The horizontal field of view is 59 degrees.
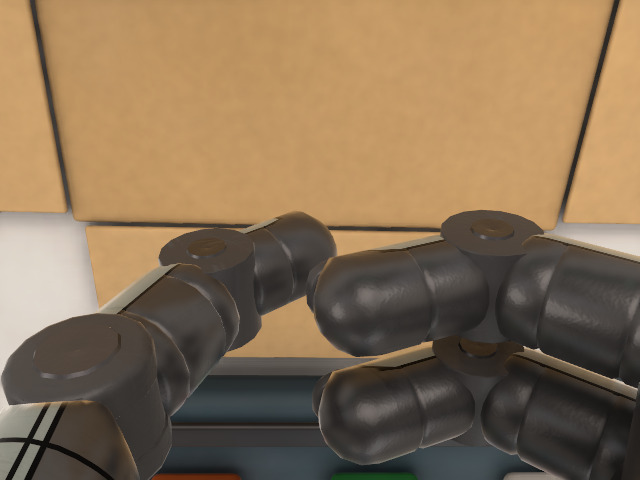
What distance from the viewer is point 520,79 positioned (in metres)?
0.189

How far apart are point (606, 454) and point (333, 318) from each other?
0.148 ft

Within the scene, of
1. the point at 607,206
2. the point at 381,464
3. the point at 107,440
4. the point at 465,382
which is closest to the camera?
the point at 107,440

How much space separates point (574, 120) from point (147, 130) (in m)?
0.146

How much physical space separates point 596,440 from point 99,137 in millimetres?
171

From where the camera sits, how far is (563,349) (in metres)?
0.081

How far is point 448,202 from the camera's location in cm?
20.9

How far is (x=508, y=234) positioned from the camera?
8.8 centimetres

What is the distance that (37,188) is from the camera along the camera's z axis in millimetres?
197

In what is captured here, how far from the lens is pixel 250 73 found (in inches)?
7.27

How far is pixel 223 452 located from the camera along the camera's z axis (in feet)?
0.779

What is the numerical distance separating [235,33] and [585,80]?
0.116 meters

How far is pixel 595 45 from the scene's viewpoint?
18.5 cm

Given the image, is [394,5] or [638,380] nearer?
[638,380]

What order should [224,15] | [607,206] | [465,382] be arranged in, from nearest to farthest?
[465,382] < [224,15] < [607,206]

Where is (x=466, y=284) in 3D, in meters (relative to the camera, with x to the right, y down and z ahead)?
(0.022, 0.007, 0.084)

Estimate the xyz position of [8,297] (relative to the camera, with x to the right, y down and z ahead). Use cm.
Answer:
(-12.3, 2.3, 22.5)

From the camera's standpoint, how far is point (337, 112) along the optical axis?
0.192 metres

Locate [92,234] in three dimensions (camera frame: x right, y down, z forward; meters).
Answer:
(-0.082, -0.002, 0.206)

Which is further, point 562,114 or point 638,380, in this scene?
point 562,114
